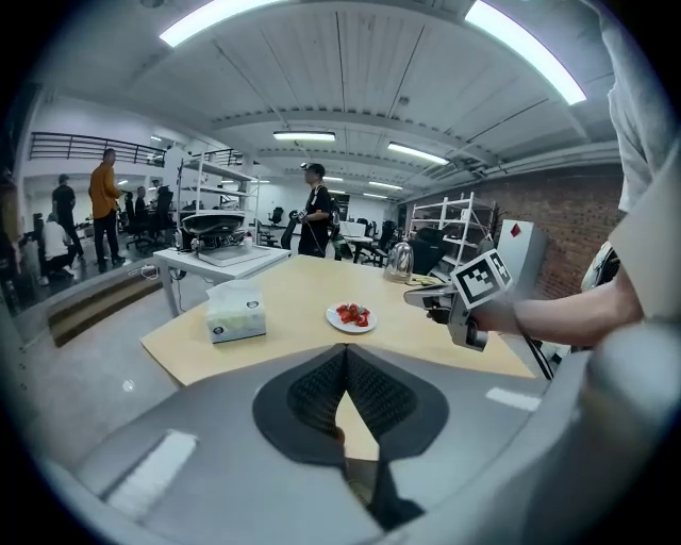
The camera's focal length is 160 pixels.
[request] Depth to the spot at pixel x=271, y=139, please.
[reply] 3.03 m
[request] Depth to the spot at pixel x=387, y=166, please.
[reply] 3.86 m
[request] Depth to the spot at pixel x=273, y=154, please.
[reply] 3.73 m
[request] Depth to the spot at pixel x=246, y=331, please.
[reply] 0.32 m
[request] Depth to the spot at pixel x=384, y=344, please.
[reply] 0.38 m
